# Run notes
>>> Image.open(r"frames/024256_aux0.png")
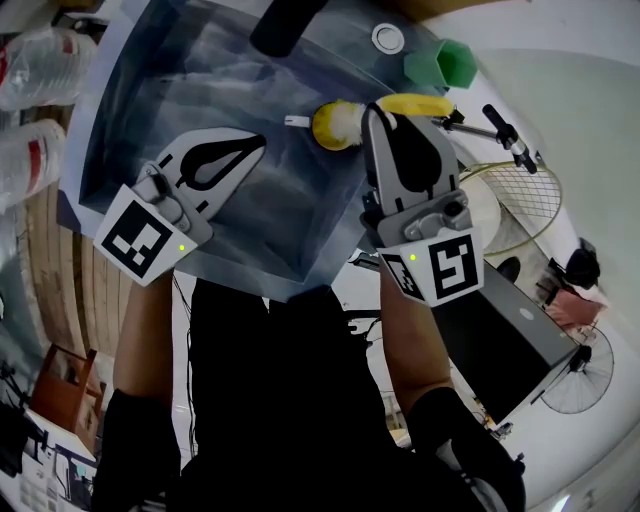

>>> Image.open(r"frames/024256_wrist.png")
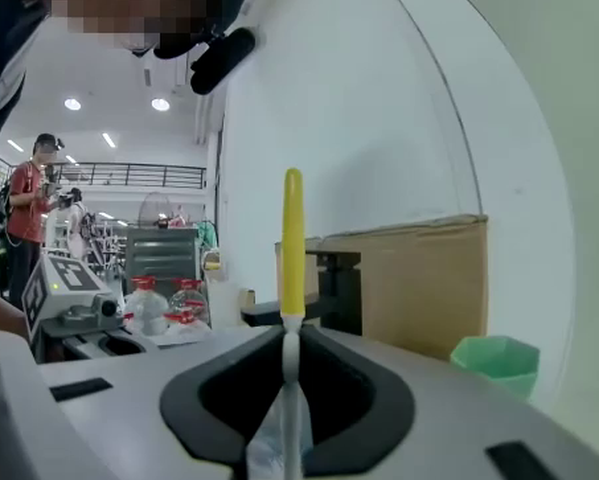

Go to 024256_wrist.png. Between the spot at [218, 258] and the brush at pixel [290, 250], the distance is 257.0 centimeters.
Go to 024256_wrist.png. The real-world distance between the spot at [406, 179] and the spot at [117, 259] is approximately 652.4 centimeters.
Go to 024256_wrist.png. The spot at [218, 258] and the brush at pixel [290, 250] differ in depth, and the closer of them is the brush at pixel [290, 250].
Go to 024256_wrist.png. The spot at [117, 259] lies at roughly 429.4 centimeters from the camera.
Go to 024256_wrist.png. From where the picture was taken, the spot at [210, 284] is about 114.2 centimeters away.
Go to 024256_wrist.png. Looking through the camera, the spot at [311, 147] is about 56.4 centimeters away.
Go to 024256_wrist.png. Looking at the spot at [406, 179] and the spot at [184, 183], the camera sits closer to the spot at [406, 179].
